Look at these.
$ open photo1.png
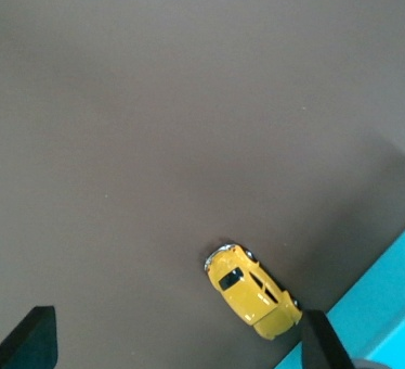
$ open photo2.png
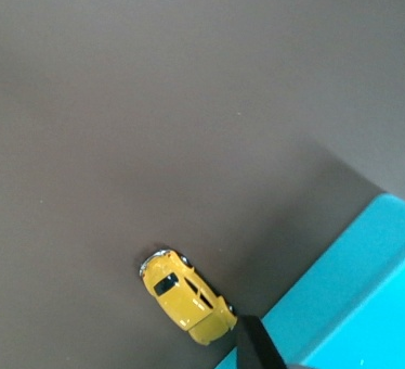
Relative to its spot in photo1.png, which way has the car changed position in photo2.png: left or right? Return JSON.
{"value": "left"}

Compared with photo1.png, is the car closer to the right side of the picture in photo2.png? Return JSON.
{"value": "no"}

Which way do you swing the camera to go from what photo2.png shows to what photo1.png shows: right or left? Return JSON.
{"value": "left"}

